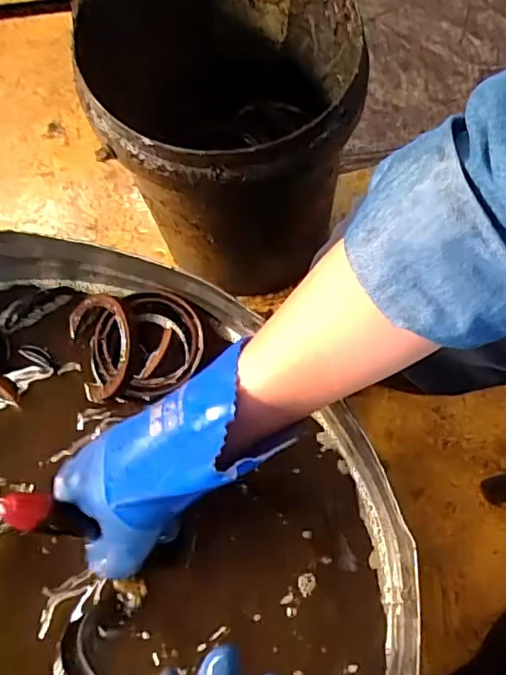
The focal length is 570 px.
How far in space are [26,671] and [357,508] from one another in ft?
0.87

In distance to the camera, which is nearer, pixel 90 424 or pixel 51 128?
pixel 90 424

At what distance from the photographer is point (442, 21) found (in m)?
0.89

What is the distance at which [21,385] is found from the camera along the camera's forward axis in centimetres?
49.4

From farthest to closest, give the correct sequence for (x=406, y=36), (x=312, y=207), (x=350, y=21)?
(x=406, y=36) > (x=312, y=207) > (x=350, y=21)

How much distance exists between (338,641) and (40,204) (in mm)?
752

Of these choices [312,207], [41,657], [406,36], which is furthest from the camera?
[406,36]

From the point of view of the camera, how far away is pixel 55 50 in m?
0.95

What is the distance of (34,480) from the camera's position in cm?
47.0

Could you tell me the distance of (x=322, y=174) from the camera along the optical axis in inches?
23.95

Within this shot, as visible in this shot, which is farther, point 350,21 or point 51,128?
point 51,128

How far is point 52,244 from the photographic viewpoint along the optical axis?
0.46 meters

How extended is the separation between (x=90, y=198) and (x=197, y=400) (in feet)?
2.07

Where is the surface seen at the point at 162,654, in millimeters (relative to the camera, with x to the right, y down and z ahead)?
(-64, 232, 415)

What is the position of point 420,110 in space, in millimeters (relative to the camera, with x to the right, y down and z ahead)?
(262, -348, 867)

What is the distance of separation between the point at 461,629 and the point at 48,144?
905mm

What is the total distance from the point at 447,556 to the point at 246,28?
0.69 metres

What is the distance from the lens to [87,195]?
886 mm

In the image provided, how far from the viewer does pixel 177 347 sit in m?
0.49

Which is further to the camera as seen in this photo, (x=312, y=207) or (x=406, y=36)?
(x=406, y=36)

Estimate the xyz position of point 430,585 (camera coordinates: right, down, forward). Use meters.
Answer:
(0.225, 0.313, 0.682)

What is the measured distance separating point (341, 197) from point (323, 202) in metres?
0.17

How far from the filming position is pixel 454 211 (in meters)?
0.26
